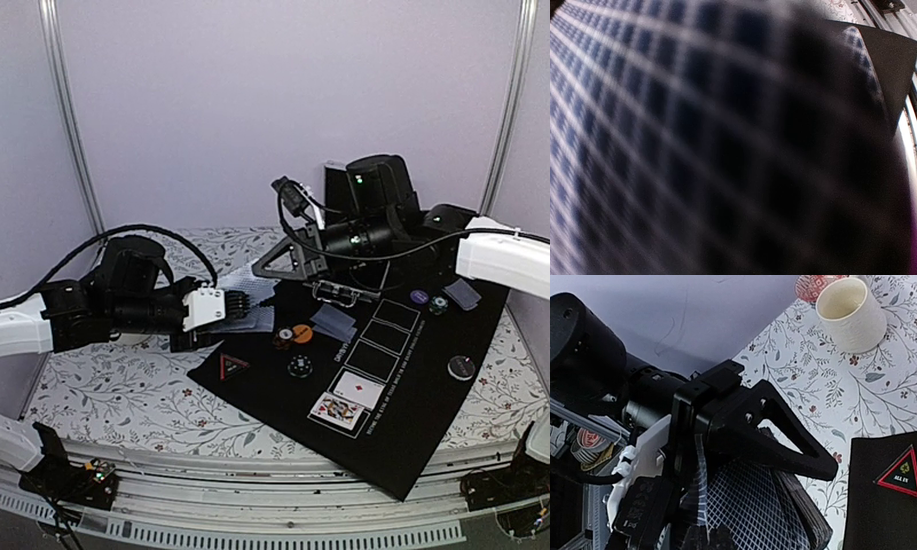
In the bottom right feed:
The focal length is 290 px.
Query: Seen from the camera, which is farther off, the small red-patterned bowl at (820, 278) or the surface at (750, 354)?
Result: the surface at (750, 354)
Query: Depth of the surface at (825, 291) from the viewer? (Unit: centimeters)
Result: 43.4cm
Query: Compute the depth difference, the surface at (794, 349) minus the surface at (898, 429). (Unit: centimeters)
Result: 19.3cm
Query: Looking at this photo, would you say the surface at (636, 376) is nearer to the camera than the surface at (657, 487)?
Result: no
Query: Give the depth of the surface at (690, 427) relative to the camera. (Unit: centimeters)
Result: 17.1cm
